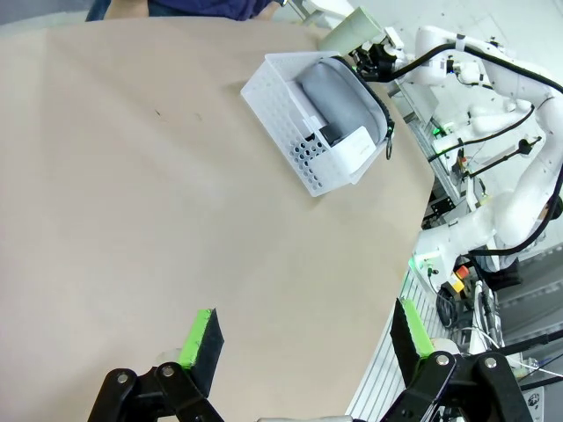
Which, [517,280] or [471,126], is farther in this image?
[517,280]

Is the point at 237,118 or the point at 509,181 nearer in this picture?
the point at 237,118

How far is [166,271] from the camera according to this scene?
0.905ft

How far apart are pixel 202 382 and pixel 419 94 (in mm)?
2234

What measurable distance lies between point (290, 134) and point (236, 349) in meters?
0.292

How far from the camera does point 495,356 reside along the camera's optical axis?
0.085m

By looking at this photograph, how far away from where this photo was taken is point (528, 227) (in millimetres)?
680

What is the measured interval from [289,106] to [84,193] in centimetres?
28.1

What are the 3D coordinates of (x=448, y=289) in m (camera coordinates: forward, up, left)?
(1.010, -0.220, -0.565)

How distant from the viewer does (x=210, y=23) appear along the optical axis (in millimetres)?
464

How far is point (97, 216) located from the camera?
9.63 inches

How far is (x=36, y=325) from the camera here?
7.01 inches

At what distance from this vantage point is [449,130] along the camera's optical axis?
191.2cm

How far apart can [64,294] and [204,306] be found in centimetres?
13.0

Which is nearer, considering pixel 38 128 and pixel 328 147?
pixel 38 128

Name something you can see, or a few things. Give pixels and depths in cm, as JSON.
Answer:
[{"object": "grey pouch", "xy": [339, 105], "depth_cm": 55.3}]

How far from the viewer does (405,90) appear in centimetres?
169.3

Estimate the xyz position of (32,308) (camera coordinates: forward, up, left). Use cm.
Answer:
(18.1, -6.1, 19.3)
